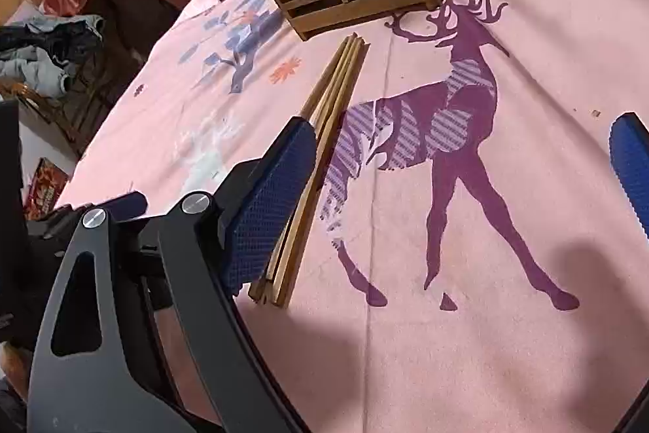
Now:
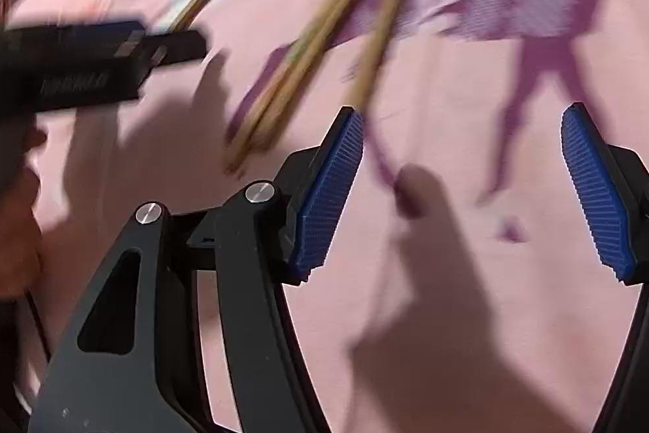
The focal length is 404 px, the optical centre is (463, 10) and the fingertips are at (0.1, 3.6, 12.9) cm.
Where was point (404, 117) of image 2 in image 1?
[363, 237]
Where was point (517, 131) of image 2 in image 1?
[441, 230]
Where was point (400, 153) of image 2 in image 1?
[364, 263]
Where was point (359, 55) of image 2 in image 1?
[326, 199]
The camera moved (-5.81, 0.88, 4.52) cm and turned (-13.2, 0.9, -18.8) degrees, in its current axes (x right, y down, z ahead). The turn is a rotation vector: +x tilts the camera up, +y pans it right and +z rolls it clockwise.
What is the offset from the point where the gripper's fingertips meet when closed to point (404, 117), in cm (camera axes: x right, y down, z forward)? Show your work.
Same point in image 1: (363, 237)
Lens distortion: too large to triangulate
Depth ~ 14.9 cm
Right of the camera ~ -2.3 cm
Down from the camera ~ 4.1 cm
Offset = (right, down, depth) - fingertips = (-2.3, 4.1, 14.9) - (0.1, 3.6, 12.9) = (-2.4, 0.5, 2.0) cm
Between the fingers? no
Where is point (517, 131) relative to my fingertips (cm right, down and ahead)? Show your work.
Same point in image 1: (441, 230)
Lens distortion: too large to triangulate
Depth ~ 13.9 cm
Right of the camera ~ 1.9 cm
Down from the camera ~ 4.4 cm
Offset = (right, down, depth) - fingertips = (1.9, 4.4, 13.9) - (0.1, 3.6, 12.9) = (1.8, 0.8, 1.0) cm
Between the fingers? maybe
